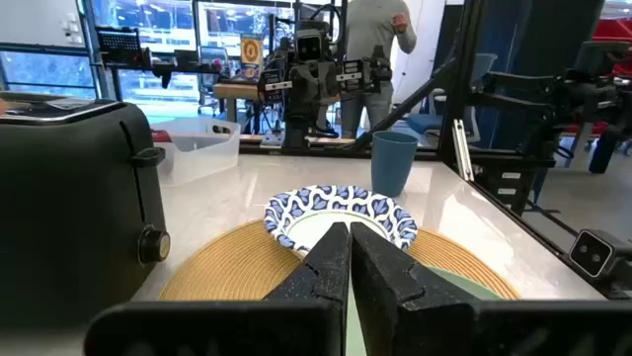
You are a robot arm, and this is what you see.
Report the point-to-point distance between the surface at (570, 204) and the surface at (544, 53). About 1.43 metres, straight-line.
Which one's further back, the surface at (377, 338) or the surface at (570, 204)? The surface at (570, 204) is further.
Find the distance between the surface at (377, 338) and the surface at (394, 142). Around 0.48 metres.
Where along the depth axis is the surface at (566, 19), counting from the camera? It's roughly 2.36 metres from the lens.
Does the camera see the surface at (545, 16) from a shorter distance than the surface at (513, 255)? no
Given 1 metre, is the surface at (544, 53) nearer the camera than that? no
